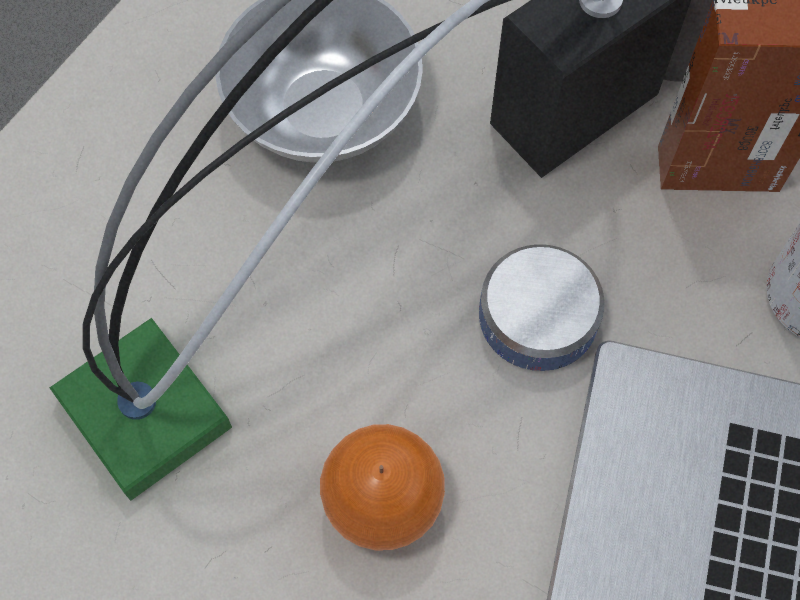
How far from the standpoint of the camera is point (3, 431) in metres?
0.84

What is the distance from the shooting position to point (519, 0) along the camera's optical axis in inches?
38.63

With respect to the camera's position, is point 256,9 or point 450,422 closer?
point 450,422

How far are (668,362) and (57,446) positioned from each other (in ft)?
1.39

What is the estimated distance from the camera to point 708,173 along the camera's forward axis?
889 millimetres

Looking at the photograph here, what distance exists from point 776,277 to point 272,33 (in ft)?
1.36

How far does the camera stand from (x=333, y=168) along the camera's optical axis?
3.021 feet

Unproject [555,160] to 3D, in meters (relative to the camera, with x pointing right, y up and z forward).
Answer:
(0.115, 0.103, 0.905)

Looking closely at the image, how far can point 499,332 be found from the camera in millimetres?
832

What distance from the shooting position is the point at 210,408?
0.82 m

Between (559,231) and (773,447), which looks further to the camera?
(559,231)

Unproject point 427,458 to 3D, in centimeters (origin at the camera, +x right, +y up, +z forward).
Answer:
(1.7, -9.9, 76.8)

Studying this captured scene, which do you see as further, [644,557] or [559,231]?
[559,231]

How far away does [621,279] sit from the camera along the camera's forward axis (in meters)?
0.89

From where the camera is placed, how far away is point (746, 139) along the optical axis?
84.4 cm

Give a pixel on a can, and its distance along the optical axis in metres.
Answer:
[540,307], 0.838 metres

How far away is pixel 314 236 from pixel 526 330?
17.6 cm

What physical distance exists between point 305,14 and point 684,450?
0.38m
